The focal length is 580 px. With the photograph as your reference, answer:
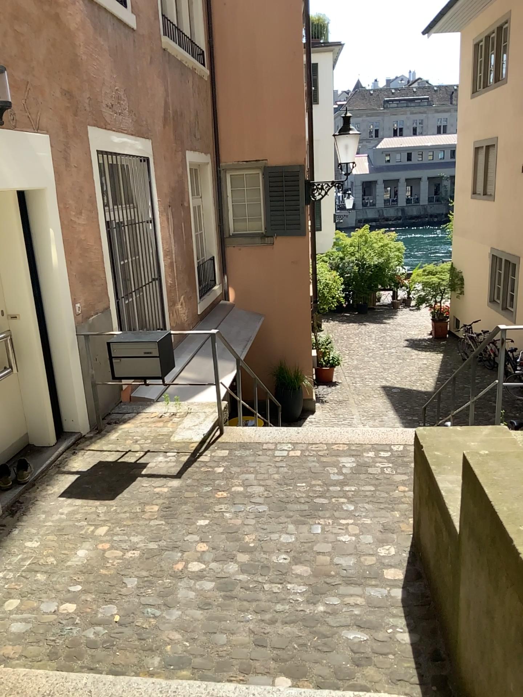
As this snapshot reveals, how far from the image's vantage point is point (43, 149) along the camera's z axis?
159 inches

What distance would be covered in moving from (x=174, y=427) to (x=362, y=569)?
231 centimetres

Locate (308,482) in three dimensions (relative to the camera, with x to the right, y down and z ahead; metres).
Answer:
(0.31, 0.93, 3.96)

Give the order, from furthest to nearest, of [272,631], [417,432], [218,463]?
[218,463], [417,432], [272,631]

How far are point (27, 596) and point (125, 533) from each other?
2.12ft

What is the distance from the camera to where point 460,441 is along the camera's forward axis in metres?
2.79

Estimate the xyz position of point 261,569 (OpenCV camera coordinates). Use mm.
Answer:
(-6, 1190, 3092)

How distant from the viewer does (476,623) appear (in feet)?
6.43

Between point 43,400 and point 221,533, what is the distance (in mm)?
2089

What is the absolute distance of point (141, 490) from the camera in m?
3.97

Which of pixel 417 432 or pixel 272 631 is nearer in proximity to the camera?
pixel 272 631

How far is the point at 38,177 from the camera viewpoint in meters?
4.05

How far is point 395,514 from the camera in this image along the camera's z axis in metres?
3.52

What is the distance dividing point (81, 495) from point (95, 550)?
684 mm

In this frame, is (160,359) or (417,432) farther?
(160,359)

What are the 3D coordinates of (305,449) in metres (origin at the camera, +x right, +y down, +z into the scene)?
(0.33, 0.79, 4.45)

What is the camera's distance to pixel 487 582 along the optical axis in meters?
1.82

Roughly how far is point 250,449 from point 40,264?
2132 mm

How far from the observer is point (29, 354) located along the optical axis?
4.56m

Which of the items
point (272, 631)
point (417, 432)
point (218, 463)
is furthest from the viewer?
point (218, 463)

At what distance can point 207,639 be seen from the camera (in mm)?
2625

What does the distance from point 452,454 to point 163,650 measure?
61.1 inches
